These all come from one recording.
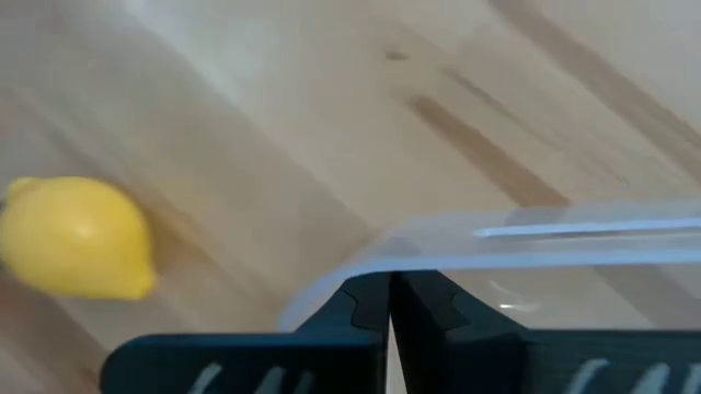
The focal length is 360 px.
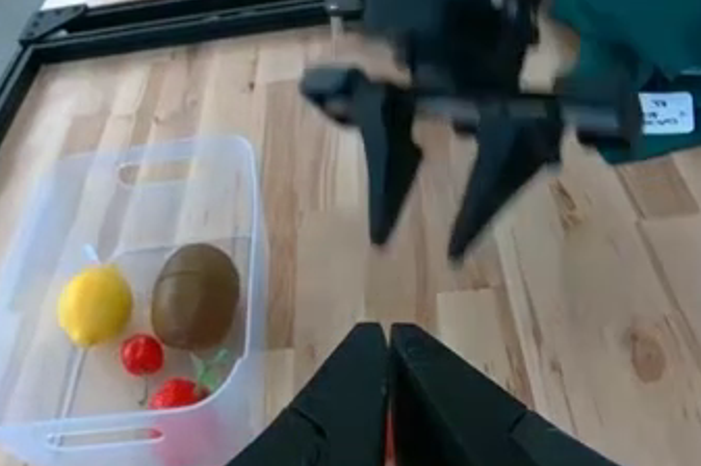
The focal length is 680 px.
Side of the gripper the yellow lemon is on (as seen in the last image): left
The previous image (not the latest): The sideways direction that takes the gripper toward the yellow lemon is left.
